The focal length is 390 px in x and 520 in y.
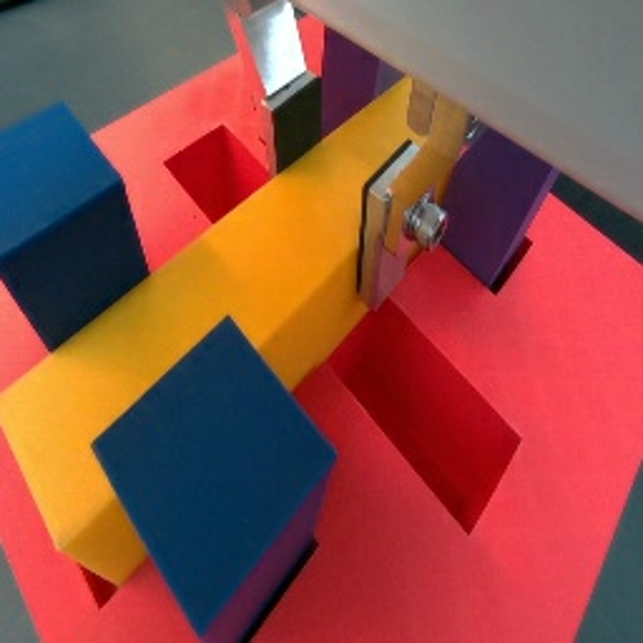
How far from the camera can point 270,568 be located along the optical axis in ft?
0.24

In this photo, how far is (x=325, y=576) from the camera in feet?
0.35

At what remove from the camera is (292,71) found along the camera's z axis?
0.13m

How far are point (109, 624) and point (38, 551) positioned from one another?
0.083 feet

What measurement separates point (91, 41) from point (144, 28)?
4.0 cm

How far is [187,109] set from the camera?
19.2cm

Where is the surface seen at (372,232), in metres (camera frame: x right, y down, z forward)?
(0.017, -0.019, 0.114)

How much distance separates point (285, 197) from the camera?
0.13 m

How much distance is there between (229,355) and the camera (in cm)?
7.3

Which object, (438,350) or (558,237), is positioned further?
(558,237)

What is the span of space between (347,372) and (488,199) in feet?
0.26

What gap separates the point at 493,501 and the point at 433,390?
4.2 centimetres

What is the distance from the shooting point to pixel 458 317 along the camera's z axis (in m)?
0.15

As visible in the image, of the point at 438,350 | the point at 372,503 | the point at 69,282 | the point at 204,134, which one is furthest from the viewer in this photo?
the point at 204,134

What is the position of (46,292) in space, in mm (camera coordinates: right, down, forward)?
(-63, -5, 91)

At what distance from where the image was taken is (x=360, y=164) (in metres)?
0.14

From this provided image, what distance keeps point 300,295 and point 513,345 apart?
8.8 centimetres

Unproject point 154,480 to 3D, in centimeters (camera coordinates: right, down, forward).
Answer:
(-2.6, 1.9, 6.3)

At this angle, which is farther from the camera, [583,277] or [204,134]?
[204,134]

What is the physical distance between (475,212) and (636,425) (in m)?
0.08

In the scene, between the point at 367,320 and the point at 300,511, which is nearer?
the point at 300,511

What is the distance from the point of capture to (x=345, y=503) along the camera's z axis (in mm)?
117

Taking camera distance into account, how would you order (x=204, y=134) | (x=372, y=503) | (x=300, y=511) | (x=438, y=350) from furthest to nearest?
(x=204, y=134)
(x=438, y=350)
(x=372, y=503)
(x=300, y=511)
